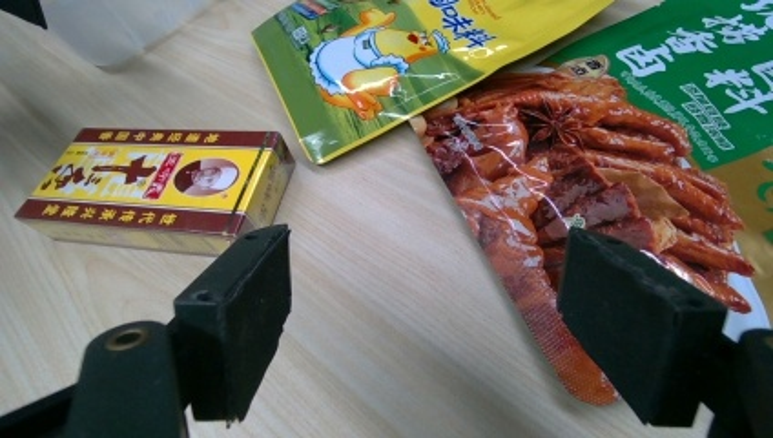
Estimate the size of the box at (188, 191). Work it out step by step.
True size: about 12.0 cm
Edges: (38, 187), (282, 194)
Size in pixels = sqrt((282 - 38)^2 + (194 - 187)^2) = 244 px
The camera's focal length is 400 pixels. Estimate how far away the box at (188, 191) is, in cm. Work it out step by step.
Distance = focal length * true size / size in pixels = 400 * 12.0 / 244 = 19.7 cm
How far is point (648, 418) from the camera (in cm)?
6.9
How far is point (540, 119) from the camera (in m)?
0.179
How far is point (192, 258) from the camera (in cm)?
18.8
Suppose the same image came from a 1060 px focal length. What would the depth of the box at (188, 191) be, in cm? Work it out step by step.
Distance = focal length * true size / size in pixels = 1060 * 12.0 / 244 = 52.1 cm
